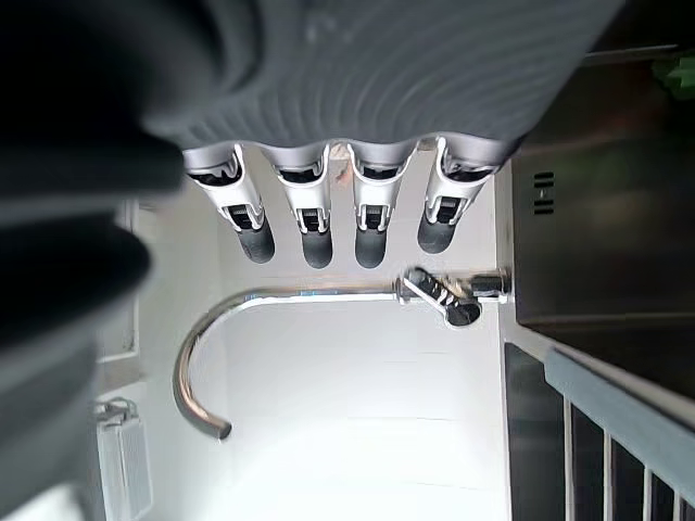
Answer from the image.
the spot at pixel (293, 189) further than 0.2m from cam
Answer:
no
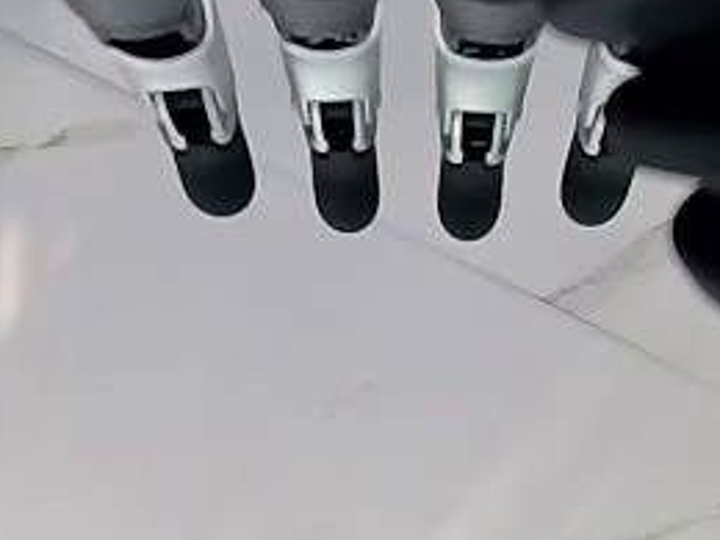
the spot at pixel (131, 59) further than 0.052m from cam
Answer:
yes
